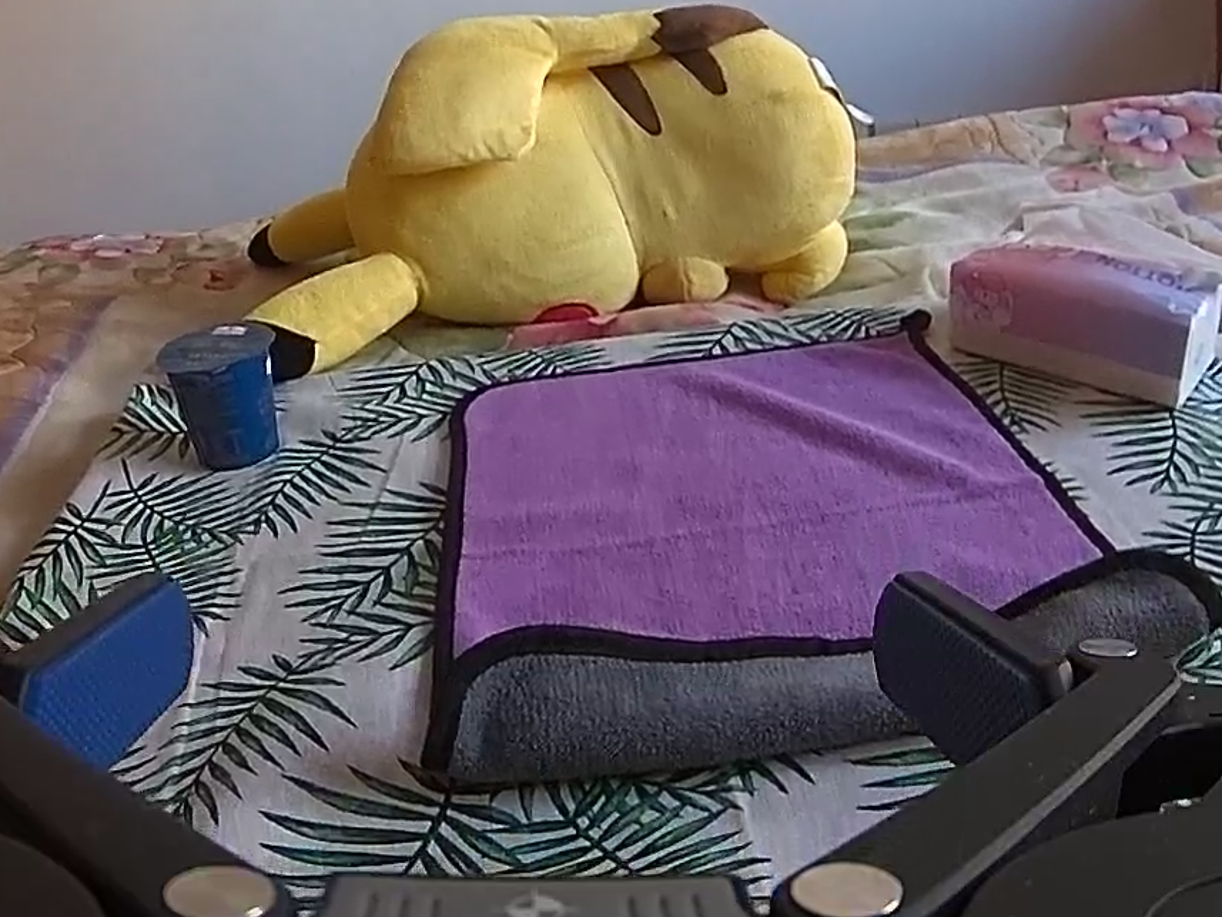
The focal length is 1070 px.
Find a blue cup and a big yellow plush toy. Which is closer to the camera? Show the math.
Blue cup: pixel (217, 368), depth: about 54.7 cm
Big yellow plush toy: pixel (534, 163), depth: about 73.3 cm
Comparison: 54.7 < 73.3
Closer: blue cup
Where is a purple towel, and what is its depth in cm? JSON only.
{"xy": [669, 548], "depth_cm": 45.2}
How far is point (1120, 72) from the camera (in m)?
1.72
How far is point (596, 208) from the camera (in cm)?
74.8
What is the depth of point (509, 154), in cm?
71.9
